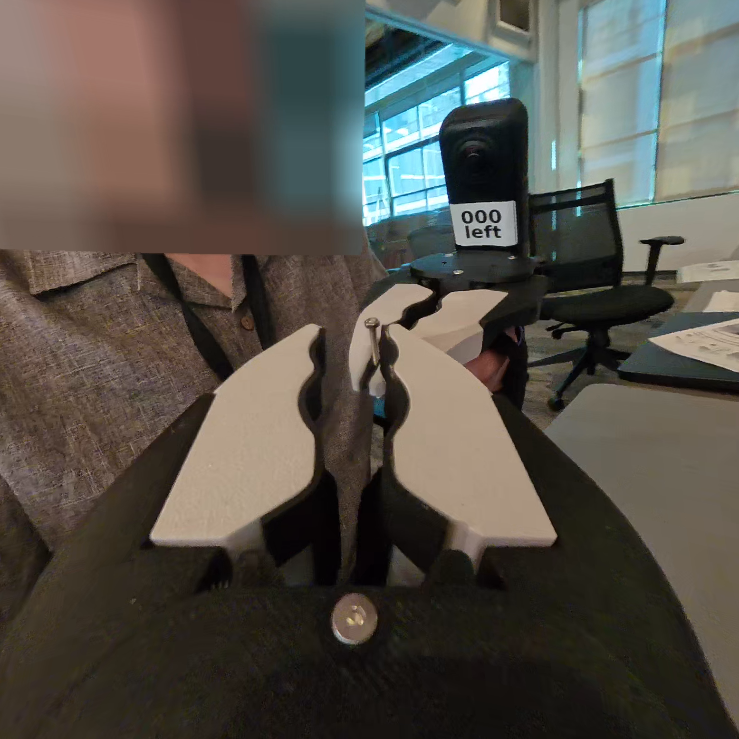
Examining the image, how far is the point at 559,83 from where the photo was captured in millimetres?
4177

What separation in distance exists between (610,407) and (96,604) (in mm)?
515

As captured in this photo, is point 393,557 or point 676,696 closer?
point 676,696

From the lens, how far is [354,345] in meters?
0.169

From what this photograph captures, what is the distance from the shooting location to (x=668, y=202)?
3.928 m

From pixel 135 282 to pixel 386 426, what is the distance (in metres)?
0.297

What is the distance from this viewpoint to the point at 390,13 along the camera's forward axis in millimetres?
2754

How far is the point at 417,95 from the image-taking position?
15.285 feet

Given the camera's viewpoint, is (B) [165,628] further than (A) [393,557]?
No

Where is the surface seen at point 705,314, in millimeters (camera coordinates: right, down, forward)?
(627, -105, 740)

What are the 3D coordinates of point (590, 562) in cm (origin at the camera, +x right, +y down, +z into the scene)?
(3.5, 3.0, 6.3)

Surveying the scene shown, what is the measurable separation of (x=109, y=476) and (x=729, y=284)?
1.344 metres

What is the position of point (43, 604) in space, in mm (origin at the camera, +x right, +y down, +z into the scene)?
(-46, 33, 54)

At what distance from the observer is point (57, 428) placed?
22.7cm

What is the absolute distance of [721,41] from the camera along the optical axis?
11.033 ft

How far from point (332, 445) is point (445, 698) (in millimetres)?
307

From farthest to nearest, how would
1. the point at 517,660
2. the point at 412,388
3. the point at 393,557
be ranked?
the point at 393,557, the point at 412,388, the point at 517,660

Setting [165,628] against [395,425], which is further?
[395,425]

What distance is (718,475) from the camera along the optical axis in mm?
336

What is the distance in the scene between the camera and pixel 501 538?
66mm

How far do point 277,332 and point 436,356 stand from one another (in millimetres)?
234

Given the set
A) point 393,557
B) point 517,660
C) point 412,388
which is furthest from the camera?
point 393,557

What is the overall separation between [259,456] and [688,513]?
0.357 meters
